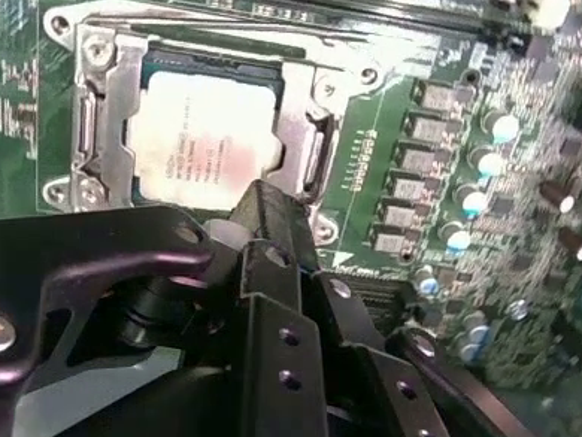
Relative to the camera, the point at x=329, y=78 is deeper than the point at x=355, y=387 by 0.085 metres.
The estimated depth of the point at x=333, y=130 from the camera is 0.191 metres.
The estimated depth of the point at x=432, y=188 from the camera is 0.211 metres.
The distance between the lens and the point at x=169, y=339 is 0.109 metres.
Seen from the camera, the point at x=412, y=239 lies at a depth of 0.220 metres.
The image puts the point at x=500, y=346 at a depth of 0.249 metres.
